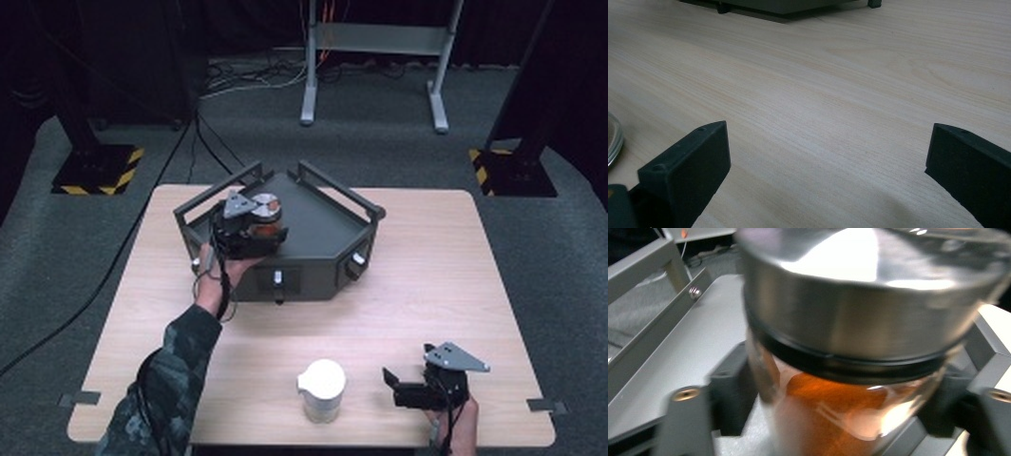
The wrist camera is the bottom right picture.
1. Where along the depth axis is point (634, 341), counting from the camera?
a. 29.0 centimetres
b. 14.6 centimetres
b
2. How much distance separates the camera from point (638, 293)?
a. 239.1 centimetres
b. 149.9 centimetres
b
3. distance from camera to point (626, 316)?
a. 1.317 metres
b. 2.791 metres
a
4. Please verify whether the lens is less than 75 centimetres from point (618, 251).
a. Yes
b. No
b
